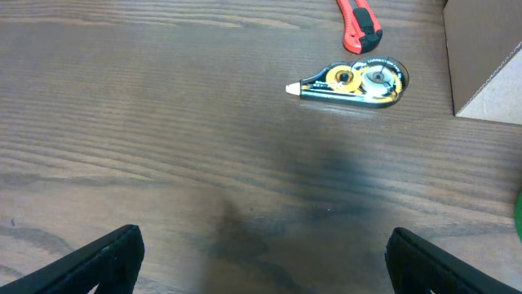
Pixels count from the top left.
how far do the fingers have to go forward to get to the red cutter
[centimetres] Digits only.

22.7

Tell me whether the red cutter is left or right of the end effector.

right

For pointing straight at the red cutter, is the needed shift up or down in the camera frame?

up

